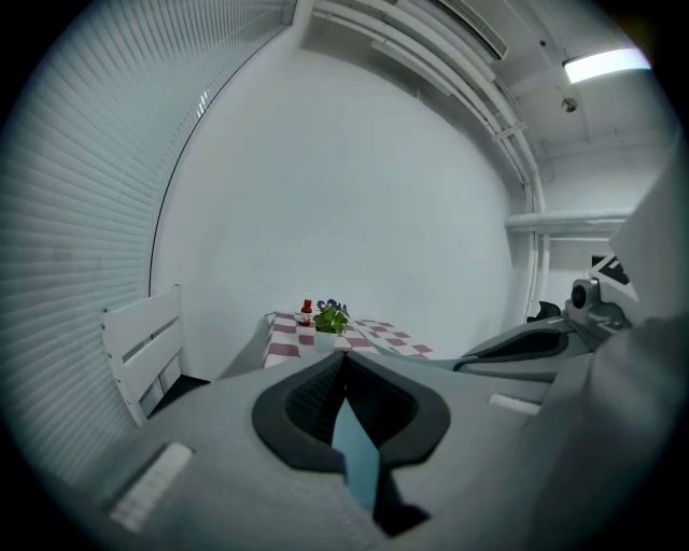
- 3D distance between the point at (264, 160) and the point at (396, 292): 99.7 cm
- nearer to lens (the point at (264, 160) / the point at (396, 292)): The point at (264, 160)
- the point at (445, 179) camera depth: 103.9 cm
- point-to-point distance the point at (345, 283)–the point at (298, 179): 56.8 cm
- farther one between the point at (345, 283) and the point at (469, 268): The point at (469, 268)
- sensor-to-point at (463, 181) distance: 113.2 cm
